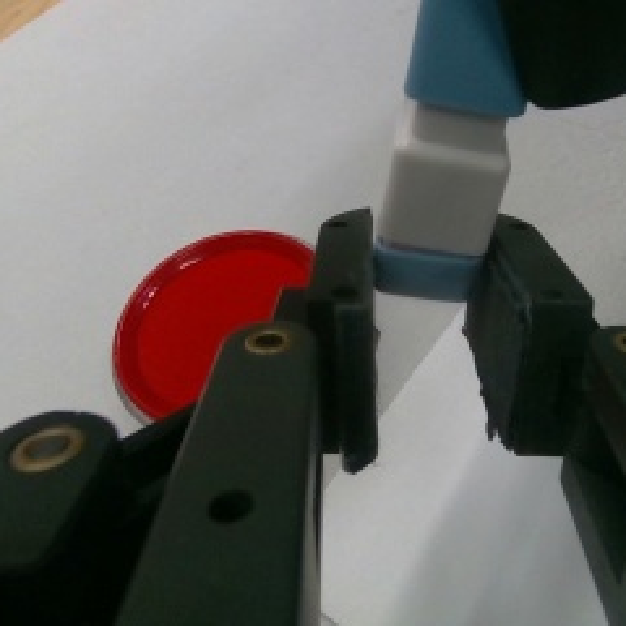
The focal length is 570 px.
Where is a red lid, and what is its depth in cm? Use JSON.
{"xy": [209, 293], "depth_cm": 19.4}
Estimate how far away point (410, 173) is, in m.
0.091
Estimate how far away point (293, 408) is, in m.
0.066
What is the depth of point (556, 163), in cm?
22.6
